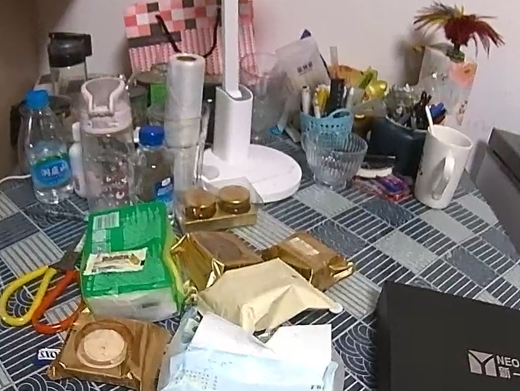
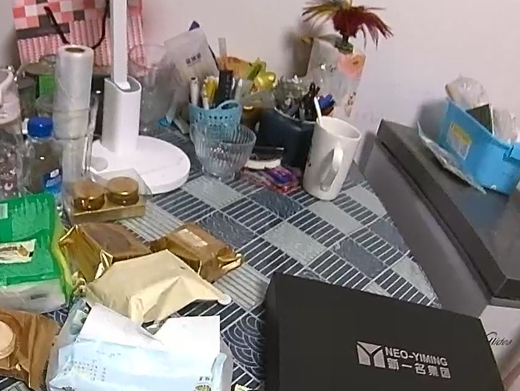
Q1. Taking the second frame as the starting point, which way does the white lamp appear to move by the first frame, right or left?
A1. right

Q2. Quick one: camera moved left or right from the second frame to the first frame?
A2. left

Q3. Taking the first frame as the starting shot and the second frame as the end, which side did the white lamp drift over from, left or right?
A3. right

